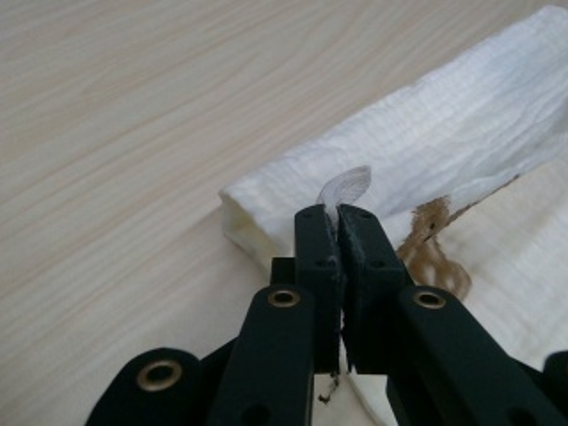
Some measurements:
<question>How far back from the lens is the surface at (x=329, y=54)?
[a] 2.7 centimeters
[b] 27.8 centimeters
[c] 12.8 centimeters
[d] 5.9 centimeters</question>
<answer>[b]</answer>
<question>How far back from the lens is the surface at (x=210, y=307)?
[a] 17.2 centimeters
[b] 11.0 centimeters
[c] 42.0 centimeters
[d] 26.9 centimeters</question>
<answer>[a]</answer>
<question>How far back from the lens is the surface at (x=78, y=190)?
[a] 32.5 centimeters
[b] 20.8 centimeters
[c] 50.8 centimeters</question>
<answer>[b]</answer>
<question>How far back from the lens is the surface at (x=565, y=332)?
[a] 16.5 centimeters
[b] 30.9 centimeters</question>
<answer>[a]</answer>
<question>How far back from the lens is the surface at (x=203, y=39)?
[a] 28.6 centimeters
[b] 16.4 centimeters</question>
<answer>[a]</answer>
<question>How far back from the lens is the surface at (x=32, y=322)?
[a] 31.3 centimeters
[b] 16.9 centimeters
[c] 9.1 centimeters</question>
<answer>[b]</answer>
